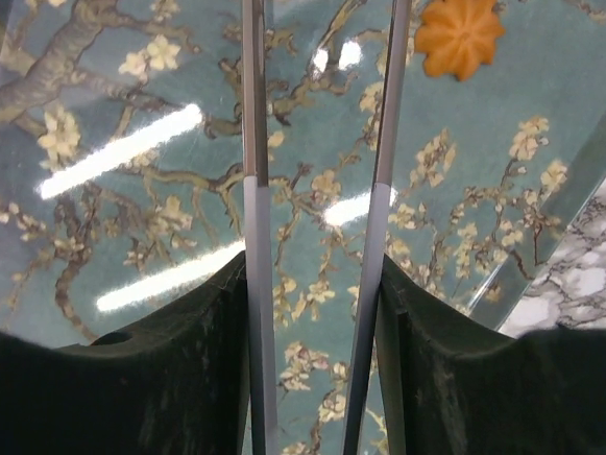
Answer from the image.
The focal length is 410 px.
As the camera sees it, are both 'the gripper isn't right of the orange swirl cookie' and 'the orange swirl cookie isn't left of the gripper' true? yes
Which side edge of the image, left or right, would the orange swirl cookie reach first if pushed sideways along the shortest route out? right
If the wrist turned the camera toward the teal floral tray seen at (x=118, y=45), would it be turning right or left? left
